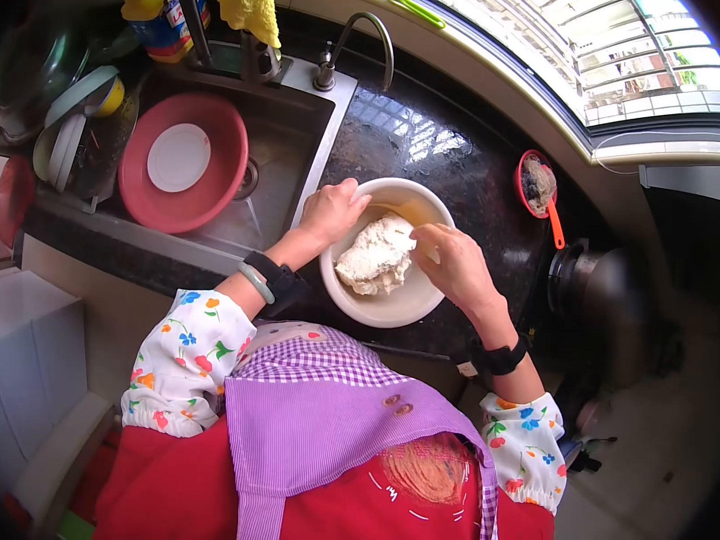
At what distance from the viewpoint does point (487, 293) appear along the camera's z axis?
289 millimetres

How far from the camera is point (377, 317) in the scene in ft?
1.408

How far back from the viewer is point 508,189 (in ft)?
1.936

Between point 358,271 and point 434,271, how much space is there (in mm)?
140

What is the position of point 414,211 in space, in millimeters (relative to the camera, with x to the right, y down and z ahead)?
(96, -102, 470)

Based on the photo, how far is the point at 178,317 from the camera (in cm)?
23.3

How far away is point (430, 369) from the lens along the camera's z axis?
589mm

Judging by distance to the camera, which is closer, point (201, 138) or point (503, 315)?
point (503, 315)

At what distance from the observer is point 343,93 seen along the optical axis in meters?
0.454

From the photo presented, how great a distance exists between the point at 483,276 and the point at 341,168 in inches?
12.48

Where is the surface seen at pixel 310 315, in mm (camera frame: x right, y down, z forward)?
(-98, 89, 534)

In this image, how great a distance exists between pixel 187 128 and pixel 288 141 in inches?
10.65

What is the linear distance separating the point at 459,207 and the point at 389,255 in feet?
0.778

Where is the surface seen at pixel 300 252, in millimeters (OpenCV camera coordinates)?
(-72, -21, 329)

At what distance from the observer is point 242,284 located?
294mm

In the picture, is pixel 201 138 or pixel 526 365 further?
pixel 201 138

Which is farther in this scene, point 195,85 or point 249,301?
point 195,85

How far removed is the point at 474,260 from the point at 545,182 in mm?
432

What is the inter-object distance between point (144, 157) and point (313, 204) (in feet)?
1.707

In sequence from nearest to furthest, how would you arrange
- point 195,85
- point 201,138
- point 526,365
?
1. point 526,365
2. point 195,85
3. point 201,138

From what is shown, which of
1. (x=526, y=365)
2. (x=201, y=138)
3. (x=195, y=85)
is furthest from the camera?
(x=201, y=138)

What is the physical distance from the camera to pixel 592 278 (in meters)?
0.543

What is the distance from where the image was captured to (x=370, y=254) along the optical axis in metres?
0.443
